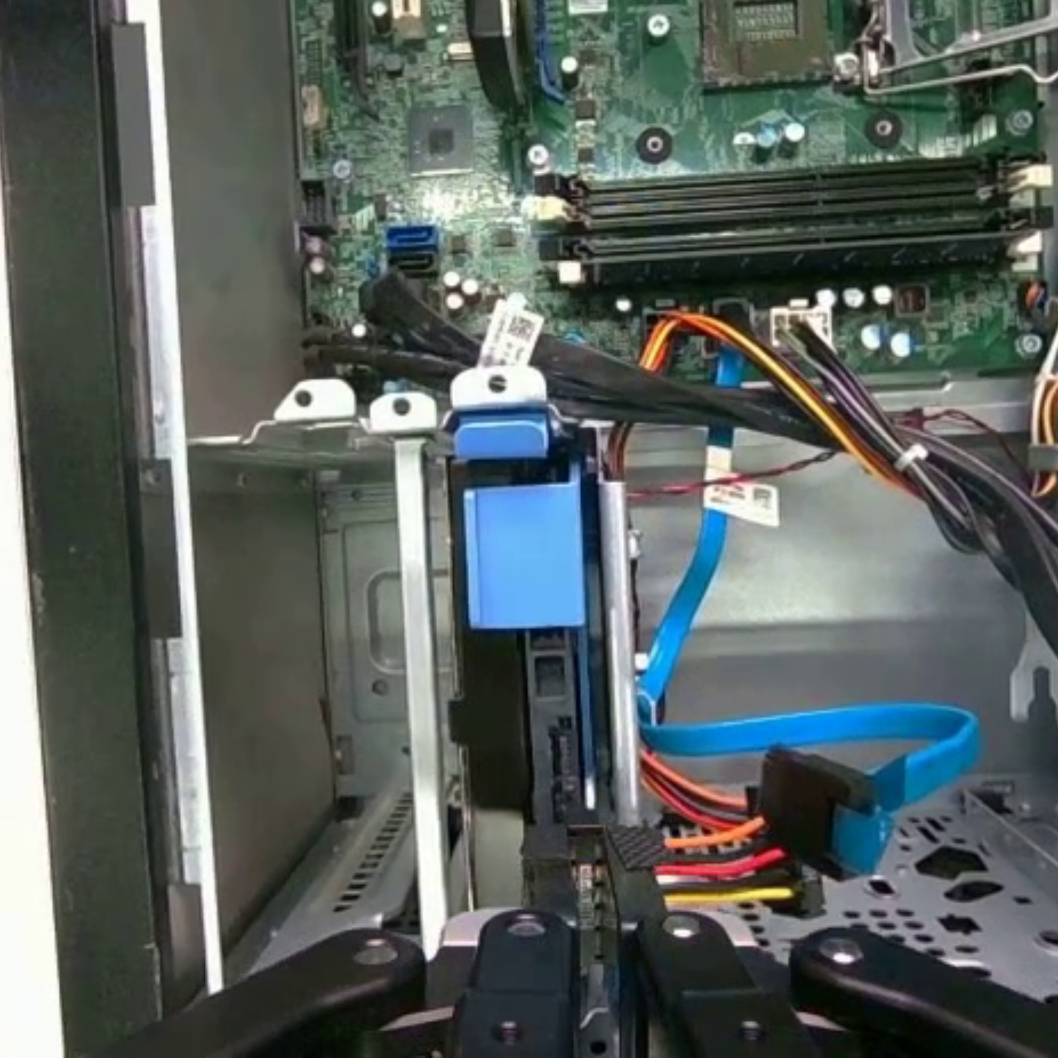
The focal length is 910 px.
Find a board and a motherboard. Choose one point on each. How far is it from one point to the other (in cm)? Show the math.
Board: at (405, 142), depth: about 30.6 cm
Motherboard: at (613, 142), depth: about 30.3 cm
Gap across the image: about 7.0 cm
Depth gap = 30.6 - 30.3 = 0.3 cm
Total distance = sqrt(gap across the image^2 + depth gap^2) = sqrt(7.0^2 + 0.3^2) = 7.0 cm
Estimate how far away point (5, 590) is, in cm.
34.2
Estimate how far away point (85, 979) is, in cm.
15.7
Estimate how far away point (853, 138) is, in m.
0.298
